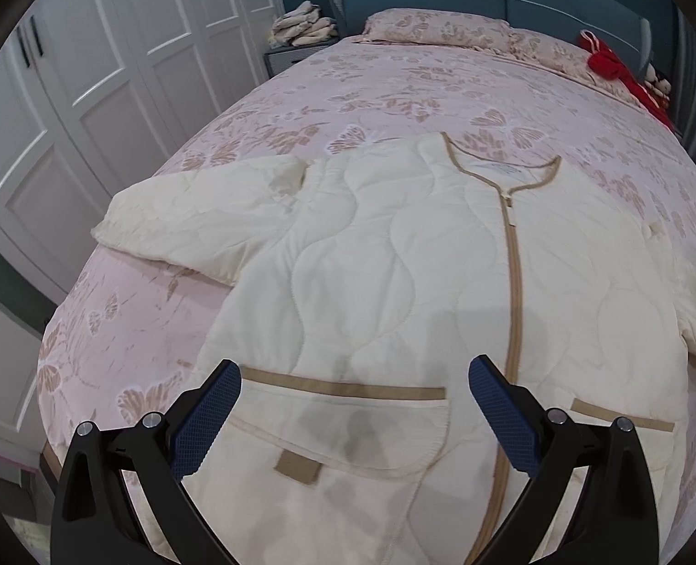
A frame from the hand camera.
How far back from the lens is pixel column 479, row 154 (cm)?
Roughly 35.6 centimetres.
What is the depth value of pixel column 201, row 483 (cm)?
Roughly 14.8 centimetres.
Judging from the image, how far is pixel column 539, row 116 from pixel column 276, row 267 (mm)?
Roughly 615 millimetres.
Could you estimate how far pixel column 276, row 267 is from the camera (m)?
Roughly 0.247 metres.
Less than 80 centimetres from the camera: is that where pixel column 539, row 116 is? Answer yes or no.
Yes.
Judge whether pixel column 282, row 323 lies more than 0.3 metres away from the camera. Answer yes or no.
No.
